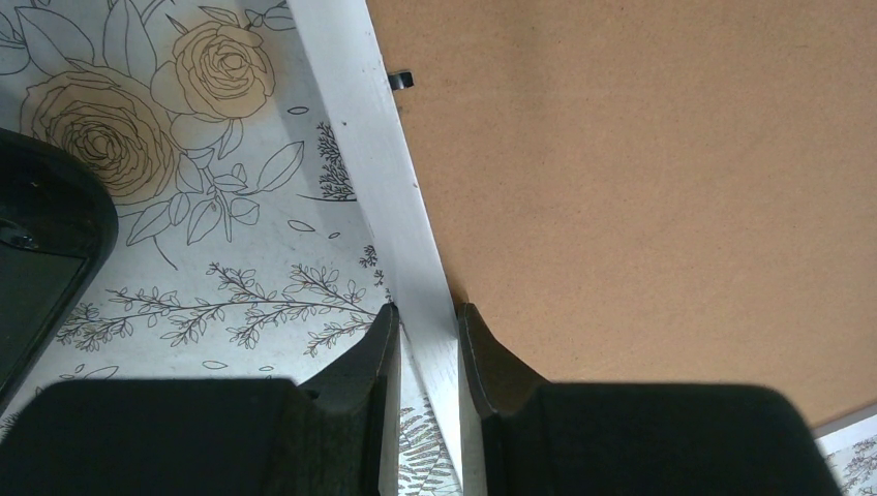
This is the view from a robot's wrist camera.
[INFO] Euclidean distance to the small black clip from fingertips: 7.4 centimeters.
